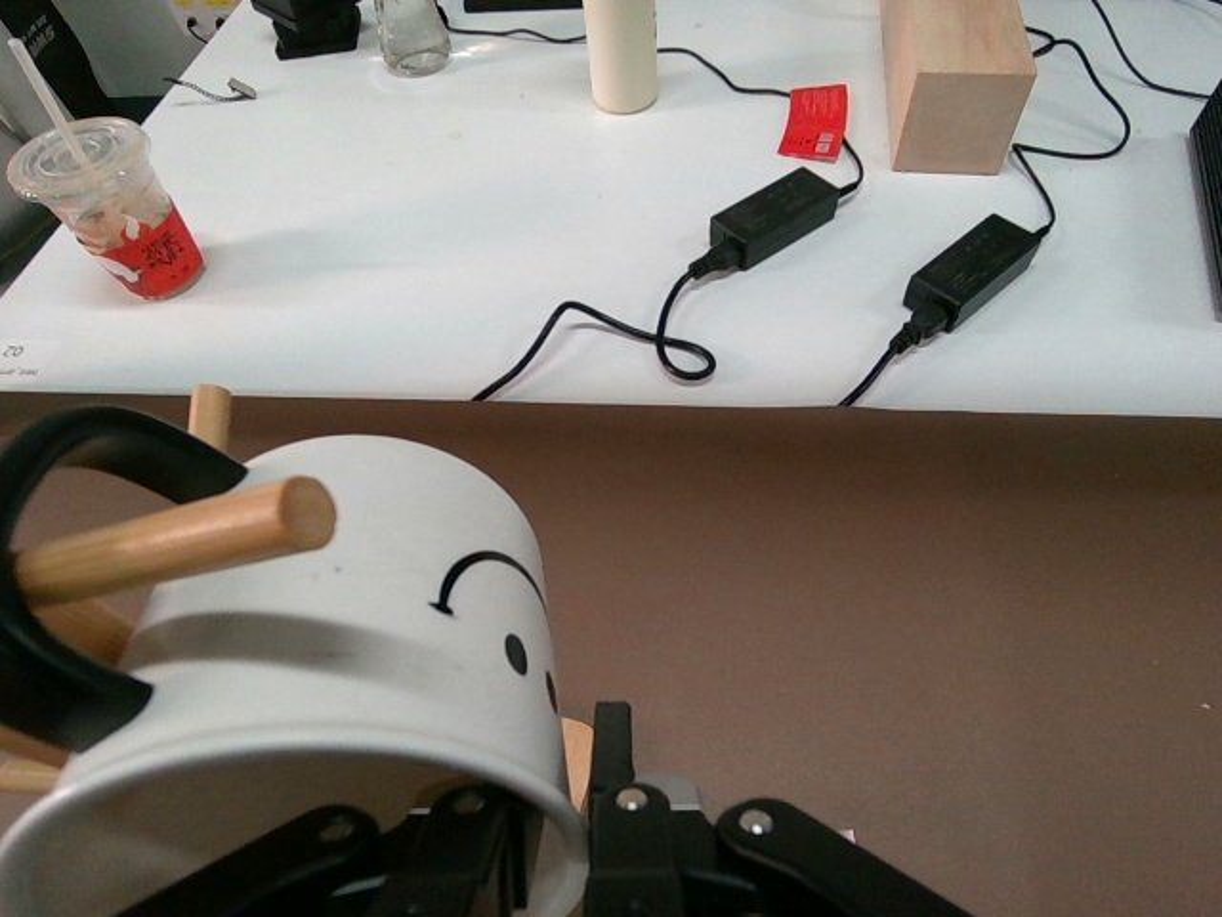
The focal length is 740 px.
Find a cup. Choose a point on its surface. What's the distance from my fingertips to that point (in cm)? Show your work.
Where the fingertips would meet: at (570, 746), depth ≈ 16.4 cm
Cup: at (111, 201), depth ≈ 55.6 cm
Ahead = object depth - fingertip depth = 55.6 - 16.4 = 39.2 cm
Right of the fingertips ≈ -37.3 cm
Down from the fingertips ≈ -26.3 cm
Distance = √(ahead² + right² + down²) = √(39.2² + (-37.3)² + (-26.3)²) = 60.2 cm
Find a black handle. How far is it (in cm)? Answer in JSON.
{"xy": [62, 698], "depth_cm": 10.2}
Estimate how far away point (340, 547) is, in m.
0.139
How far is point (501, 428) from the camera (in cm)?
51.6
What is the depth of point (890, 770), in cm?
37.6
